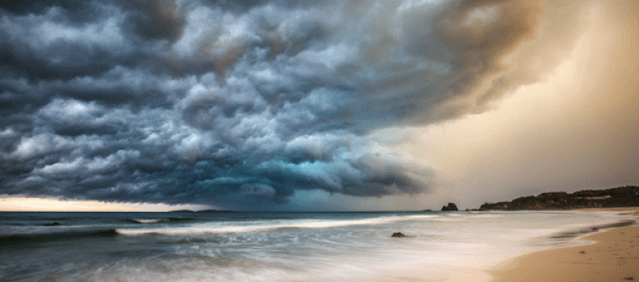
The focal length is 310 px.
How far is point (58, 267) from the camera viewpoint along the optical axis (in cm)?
1027

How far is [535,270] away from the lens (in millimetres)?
7066

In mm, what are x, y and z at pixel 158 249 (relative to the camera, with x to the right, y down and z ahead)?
(-7664, 5158, 14711)

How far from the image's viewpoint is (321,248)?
45.2 ft

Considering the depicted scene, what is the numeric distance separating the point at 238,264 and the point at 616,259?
1021cm

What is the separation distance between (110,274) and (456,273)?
9323mm

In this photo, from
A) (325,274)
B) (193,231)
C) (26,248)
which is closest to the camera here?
(325,274)

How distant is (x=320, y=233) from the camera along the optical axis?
74.3ft

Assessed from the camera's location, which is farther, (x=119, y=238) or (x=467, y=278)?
(x=119, y=238)

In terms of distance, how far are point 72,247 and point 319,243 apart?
1290 centimetres

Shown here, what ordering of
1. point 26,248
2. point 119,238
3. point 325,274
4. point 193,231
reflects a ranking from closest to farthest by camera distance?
1. point 325,274
2. point 26,248
3. point 119,238
4. point 193,231

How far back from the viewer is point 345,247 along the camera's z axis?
45.1 feet

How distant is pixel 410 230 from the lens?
22719mm

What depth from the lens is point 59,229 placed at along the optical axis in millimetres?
28984

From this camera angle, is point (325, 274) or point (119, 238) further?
point (119, 238)

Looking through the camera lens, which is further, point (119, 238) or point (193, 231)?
point (193, 231)

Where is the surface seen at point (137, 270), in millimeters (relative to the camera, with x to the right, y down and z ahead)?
(-5514, 3920, 9359)

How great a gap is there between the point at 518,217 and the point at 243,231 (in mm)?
35684

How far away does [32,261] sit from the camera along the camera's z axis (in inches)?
456

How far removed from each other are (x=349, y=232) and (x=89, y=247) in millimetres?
15623

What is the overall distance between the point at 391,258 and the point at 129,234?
23.2 m

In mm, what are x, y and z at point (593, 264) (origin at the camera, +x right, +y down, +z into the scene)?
(6252, 2831, 7047)

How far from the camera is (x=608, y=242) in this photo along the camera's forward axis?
11.4 meters
